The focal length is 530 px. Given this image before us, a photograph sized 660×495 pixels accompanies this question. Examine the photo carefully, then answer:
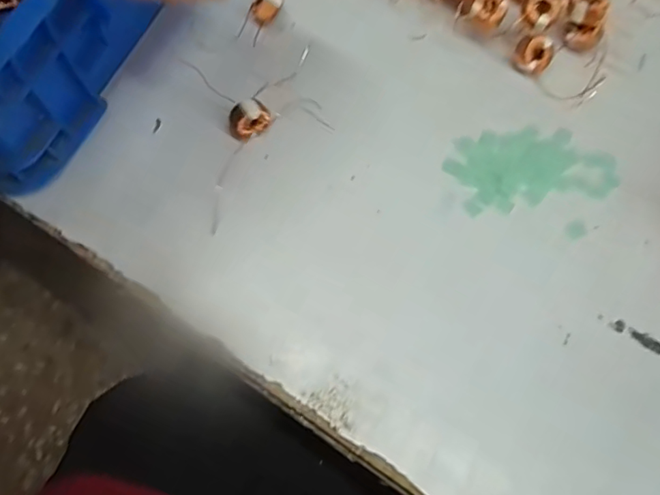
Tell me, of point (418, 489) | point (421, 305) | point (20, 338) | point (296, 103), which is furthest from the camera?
point (20, 338)

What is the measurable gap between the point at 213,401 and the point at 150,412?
0.056 metres

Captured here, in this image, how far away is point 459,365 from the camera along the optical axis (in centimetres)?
31.3

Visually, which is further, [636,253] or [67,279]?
[67,279]

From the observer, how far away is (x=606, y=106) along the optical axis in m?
0.374

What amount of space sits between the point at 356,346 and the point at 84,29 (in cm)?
24.1

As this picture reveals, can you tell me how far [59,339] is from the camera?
3.334 ft

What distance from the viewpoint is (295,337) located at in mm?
316

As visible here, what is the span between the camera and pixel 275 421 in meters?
0.453

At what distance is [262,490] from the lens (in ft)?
1.445

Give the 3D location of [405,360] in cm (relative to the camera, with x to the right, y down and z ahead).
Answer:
(4.5, 6.7, 31.4)

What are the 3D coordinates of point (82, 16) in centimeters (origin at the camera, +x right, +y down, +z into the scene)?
(-13.9, -12.9, 29.7)

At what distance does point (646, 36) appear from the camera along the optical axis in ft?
1.271

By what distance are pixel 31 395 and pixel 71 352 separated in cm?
10.0

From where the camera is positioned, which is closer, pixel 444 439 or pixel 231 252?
pixel 444 439

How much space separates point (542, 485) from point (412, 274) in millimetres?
137

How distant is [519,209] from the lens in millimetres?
344

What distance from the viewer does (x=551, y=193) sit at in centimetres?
34.8

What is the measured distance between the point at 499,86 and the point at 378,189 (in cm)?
11.8

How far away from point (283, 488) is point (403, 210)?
0.256 metres

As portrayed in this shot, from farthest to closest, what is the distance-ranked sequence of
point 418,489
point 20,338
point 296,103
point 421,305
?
1. point 20,338
2. point 296,103
3. point 421,305
4. point 418,489

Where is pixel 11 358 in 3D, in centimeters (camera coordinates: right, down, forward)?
(-60.1, 21.1, 100.4)
